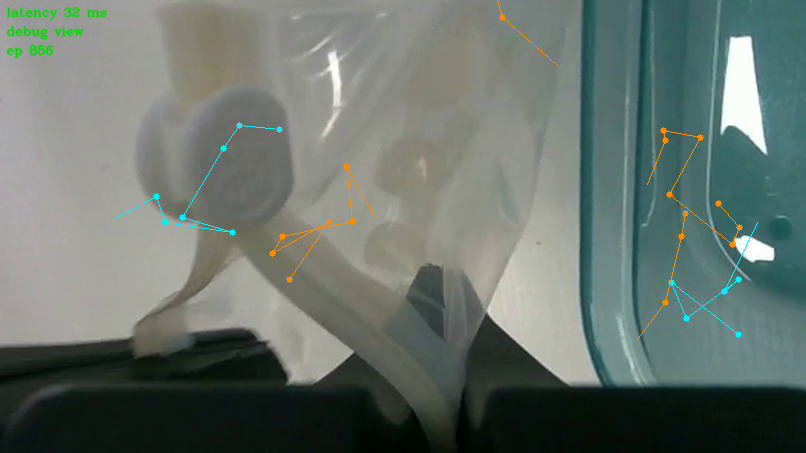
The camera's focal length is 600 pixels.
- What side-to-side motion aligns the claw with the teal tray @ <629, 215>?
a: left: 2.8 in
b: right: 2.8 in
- b
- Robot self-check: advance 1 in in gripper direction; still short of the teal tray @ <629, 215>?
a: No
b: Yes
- b
